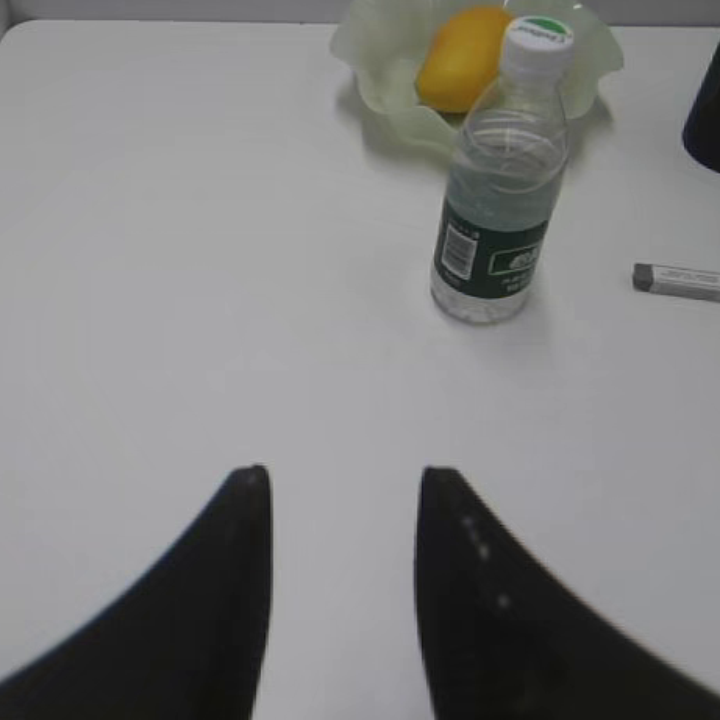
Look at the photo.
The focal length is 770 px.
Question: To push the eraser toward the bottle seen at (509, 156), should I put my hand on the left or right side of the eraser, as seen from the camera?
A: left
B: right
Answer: B: right

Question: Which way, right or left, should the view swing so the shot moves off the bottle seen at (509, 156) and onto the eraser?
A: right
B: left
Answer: A: right

